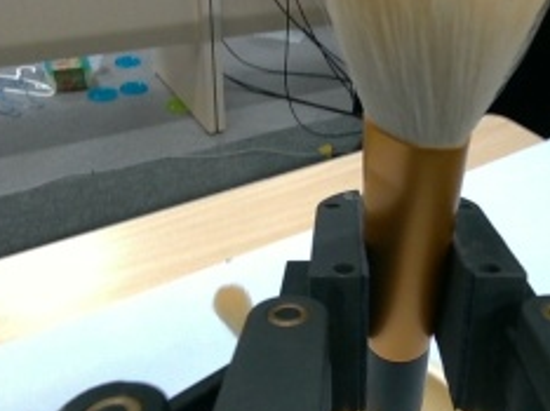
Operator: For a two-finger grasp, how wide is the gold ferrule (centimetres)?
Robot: 1.4 cm.
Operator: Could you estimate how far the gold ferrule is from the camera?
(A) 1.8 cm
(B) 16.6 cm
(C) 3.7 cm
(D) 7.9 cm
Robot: (D) 7.9 cm
